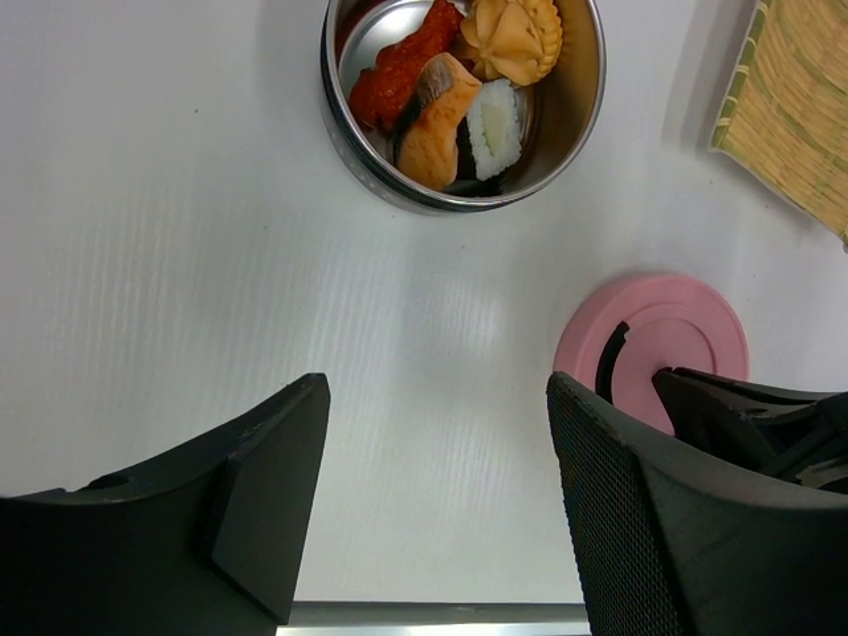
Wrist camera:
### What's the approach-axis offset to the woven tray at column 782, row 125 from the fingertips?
I'd say 19.8 cm.

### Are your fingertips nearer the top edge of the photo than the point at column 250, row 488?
Yes.

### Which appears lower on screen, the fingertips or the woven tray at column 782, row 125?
The fingertips are lower in the photo.

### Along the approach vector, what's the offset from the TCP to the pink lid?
11.0 cm along the approach axis.

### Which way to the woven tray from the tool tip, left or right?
Right for the woven tray.

